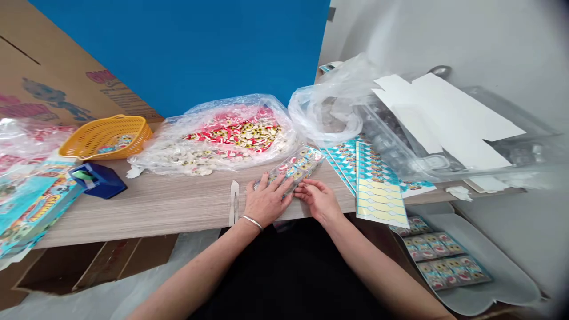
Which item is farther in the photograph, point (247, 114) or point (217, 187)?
point (247, 114)

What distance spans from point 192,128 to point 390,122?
71.4 cm

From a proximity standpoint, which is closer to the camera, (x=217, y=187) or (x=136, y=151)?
(x=217, y=187)

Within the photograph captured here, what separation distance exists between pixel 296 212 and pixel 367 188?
0.23 meters

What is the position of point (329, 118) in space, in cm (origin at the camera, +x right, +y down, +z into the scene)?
(20.9, -23.1, 58.9)

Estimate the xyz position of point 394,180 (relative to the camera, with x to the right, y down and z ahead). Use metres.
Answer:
(0.350, 0.083, 0.425)

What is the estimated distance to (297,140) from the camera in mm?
501

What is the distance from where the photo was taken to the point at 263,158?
0.44m

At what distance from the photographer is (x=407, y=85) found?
0.47 m

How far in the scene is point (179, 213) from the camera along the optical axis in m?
0.40

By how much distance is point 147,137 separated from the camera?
525 millimetres

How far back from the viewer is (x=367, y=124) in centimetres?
50.3

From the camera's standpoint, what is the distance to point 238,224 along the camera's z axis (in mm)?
287

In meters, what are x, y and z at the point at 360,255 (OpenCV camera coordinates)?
(0.148, 0.233, 0.254)

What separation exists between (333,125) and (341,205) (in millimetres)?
422

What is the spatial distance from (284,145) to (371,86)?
421 millimetres

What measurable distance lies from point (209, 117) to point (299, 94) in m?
0.34

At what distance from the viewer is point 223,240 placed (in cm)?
25.7

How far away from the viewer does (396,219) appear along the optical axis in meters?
0.35

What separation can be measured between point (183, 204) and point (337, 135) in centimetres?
57.8
